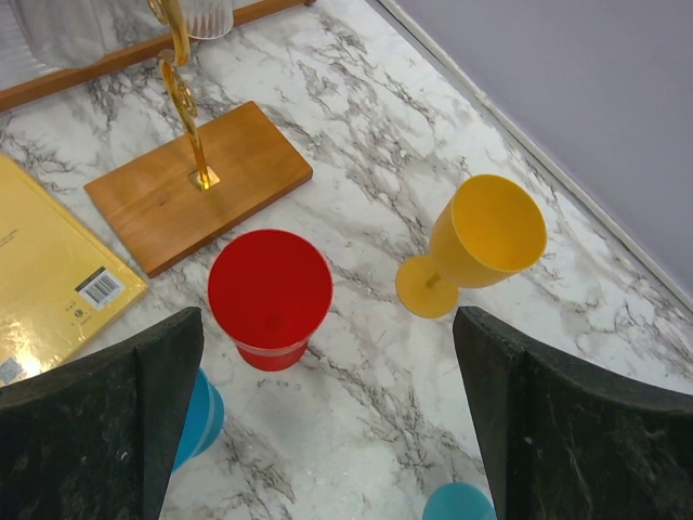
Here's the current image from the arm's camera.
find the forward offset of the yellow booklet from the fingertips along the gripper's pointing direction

16 cm

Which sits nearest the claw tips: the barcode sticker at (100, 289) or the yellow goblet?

The yellow goblet

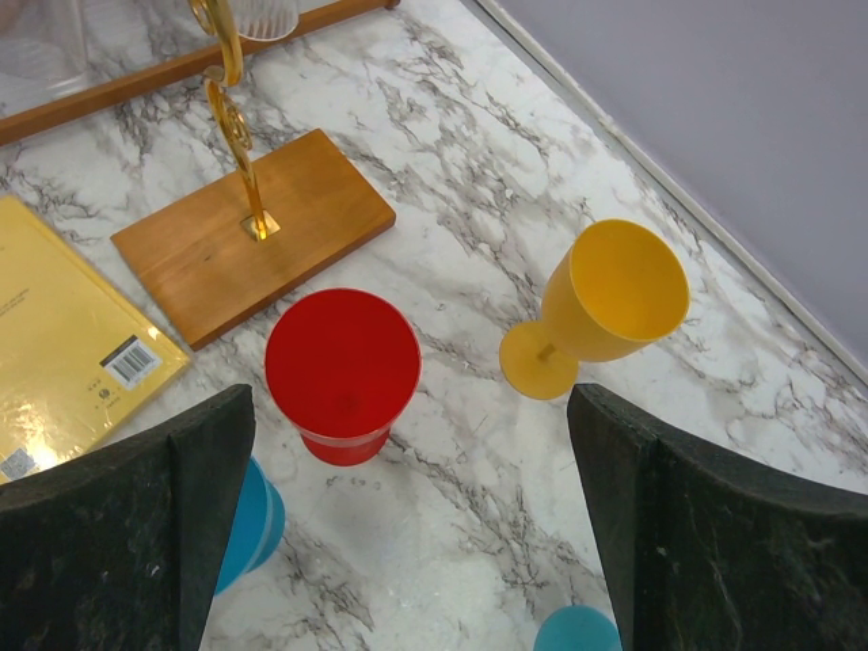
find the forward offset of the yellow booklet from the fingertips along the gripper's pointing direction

16 cm

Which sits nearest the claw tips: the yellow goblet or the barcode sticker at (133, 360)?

The yellow goblet

